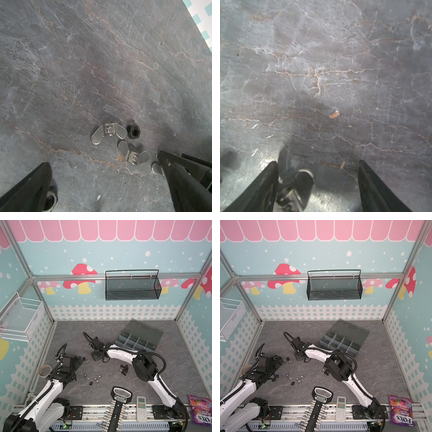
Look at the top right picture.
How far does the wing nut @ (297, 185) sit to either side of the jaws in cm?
left: 1.4 centimeters
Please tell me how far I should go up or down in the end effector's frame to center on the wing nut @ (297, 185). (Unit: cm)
down: 0.9 centimeters
